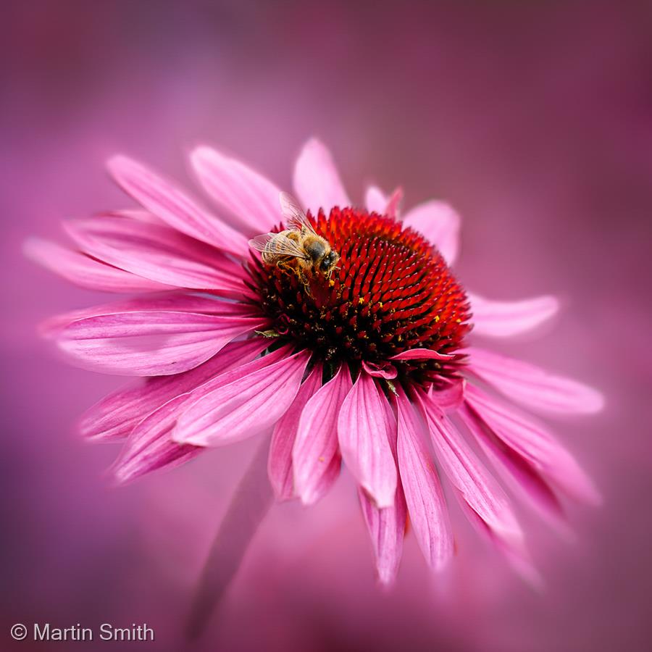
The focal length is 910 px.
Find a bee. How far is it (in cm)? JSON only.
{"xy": [296, 244], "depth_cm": 14.2}
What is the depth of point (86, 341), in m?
0.129
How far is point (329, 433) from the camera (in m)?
0.128
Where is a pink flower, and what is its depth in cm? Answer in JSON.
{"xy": [314, 353], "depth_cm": 14.3}
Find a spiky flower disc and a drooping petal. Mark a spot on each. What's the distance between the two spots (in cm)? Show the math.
Spiky flower disc: at (370, 298), depth ≈ 14.6 cm
Drooping petal: at (150, 306), depth ≈ 14.5 cm
Offset across the image ≈ 3.5 cm
Depth offset = 14.6 - 14.5 = 0.1 cm
Total distance = √(offset across the image² + depth offset²) = √(3.5² + 0.1²) = 3.5 cm
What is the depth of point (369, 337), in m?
0.144
